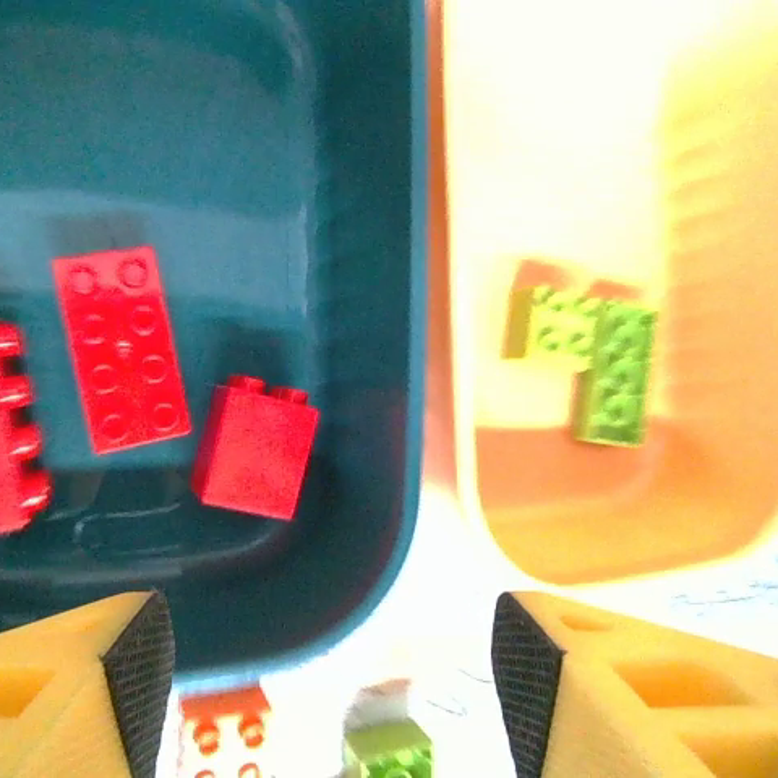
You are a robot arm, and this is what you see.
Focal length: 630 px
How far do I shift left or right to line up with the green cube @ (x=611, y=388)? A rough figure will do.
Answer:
127 mm right
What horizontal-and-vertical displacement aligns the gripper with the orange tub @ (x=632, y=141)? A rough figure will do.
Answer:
144 mm right / 48 mm up
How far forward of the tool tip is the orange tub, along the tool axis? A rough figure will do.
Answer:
about 246 mm
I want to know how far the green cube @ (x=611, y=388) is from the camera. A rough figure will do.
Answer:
about 280 mm
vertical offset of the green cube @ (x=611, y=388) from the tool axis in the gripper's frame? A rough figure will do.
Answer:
50 mm down
